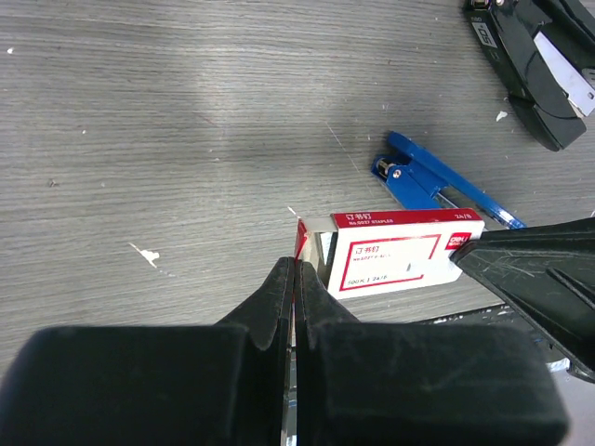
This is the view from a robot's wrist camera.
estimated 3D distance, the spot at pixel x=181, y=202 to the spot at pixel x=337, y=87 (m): 0.12
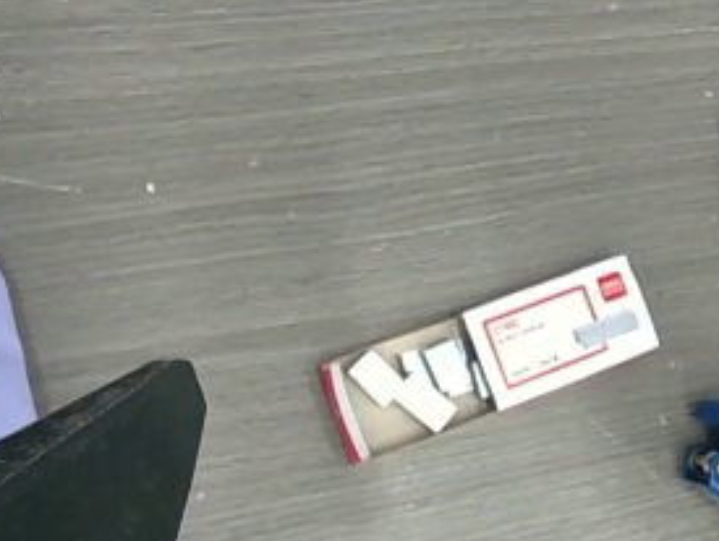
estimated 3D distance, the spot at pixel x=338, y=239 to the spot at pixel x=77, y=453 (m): 0.27
